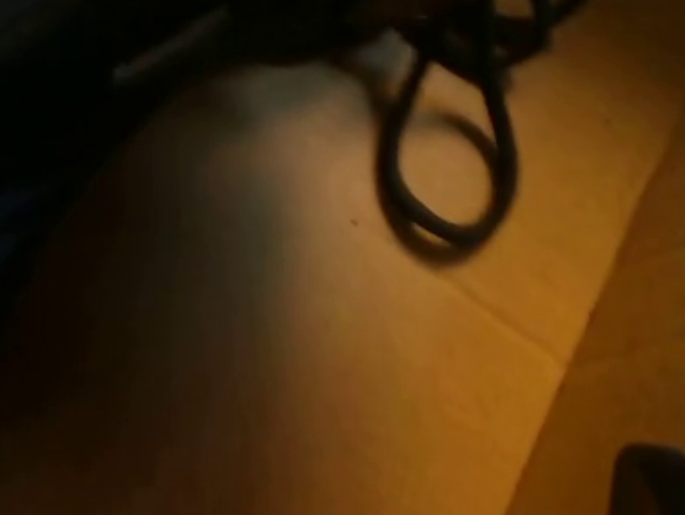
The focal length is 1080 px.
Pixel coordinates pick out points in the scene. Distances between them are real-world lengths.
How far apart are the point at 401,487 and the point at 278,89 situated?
0.073 meters

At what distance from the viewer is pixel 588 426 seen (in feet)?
0.592

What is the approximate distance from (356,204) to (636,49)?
0.074m

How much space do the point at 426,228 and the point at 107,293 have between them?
0.058 metres

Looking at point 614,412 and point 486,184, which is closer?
point 614,412

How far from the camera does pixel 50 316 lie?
0.553 feet

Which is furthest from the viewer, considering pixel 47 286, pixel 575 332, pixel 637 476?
pixel 575 332

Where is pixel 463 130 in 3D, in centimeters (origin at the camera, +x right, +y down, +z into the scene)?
(2.3, -2.4, 20.7)

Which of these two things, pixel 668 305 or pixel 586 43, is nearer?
pixel 668 305

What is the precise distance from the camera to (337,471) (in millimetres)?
177

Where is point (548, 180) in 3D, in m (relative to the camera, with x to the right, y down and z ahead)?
(0.039, -0.015, 0.210)

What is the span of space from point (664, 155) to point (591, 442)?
69mm

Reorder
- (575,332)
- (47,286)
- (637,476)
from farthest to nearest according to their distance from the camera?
1. (575,332)
2. (47,286)
3. (637,476)

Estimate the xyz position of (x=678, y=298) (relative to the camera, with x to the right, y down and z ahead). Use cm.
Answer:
(5.5, 0.7, 18.2)

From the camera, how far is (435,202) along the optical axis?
19.9cm

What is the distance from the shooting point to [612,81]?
223 mm

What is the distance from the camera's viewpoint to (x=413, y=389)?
18.6cm

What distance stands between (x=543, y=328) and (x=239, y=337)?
57mm

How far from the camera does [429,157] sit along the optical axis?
0.202 m

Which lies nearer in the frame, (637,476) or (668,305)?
(637,476)

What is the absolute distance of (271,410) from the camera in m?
0.176

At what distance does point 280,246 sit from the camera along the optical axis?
186mm

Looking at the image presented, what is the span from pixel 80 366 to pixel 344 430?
0.045 m
